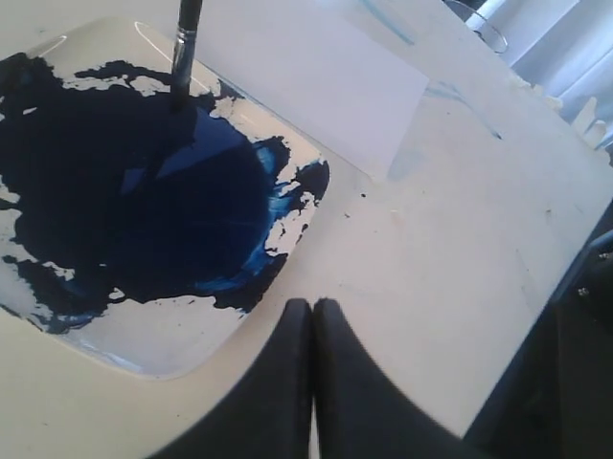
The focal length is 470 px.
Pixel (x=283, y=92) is 0 centimeters above the table.
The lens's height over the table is 29 centimeters.
